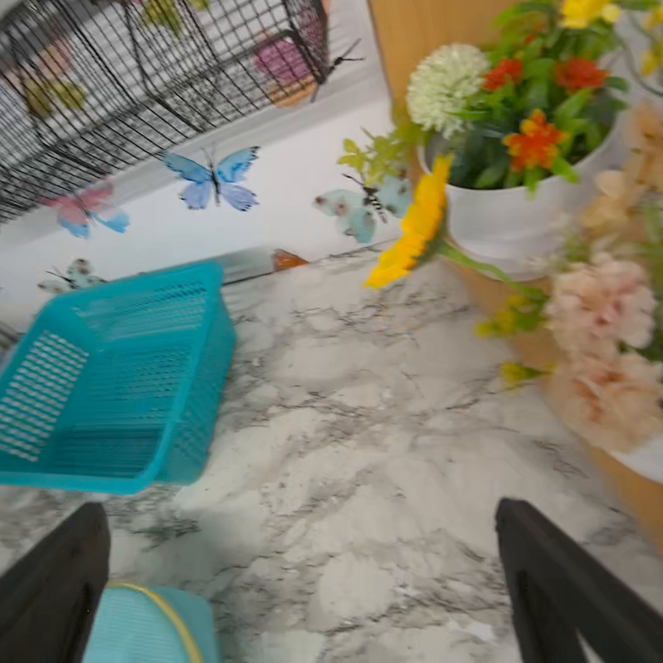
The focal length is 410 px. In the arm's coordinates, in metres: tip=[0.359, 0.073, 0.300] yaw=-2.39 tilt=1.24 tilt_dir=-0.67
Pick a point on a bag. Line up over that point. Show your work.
Bag: pixel (148, 624)
Going straight down, the gripper lands at: (461, 648)
Gap right in the picture ≈ -0.198 m
Gap up in the picture ≈ 0.010 m
Picture right, in the arm's axes = (cos(yaw), sin(yaw)) = (cos(-2.39), sin(-2.39)) = (-0.731, -0.683)
Picture up, in the arm's axes = (-sin(yaw), cos(yaw)) = (0.683, -0.731)
Move = gap right × picture right + gap up × picture up = -0.198 × (-0.731, -0.683) + 0.010 × (0.683, -0.731) = (0.152, 0.128) m
Target = tip + move = (0.359, 0.073) + (0.152, 0.128) = (0.511, 0.201) m
Distance to move = √(0.152² + 0.128²) = 0.199 m
Already lined up (within 0.02 m)? 0.199 ≥ 0.02, so no
